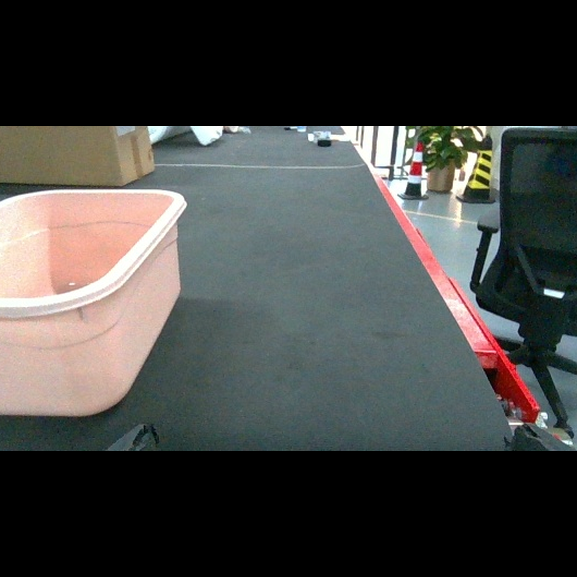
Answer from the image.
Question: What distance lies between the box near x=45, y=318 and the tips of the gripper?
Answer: 31.8 centimeters

